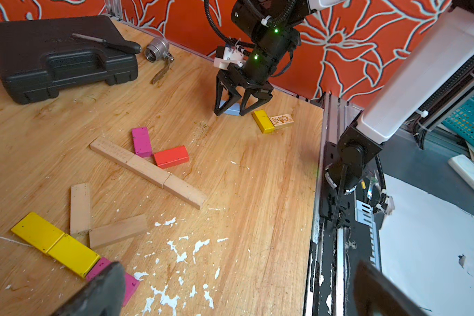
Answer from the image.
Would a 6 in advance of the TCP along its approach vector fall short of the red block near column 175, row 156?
yes
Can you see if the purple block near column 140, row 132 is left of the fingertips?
yes
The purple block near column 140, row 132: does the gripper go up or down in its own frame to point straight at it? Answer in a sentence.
To aim directly at the purple block near column 140, row 132, the end effector must shift, in its own frame, down.
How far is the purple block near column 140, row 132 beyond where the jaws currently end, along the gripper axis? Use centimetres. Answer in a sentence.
Only counting the approach direction, the purple block near column 140, row 132 is forward of the fingertip plane by 34.9 cm.
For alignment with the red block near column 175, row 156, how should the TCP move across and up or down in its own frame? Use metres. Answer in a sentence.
The in-plane displacement from the gripper axis to the red block near column 175, row 156 amounts to 0.122 m left and 0.133 m down.
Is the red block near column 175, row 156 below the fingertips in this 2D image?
No.
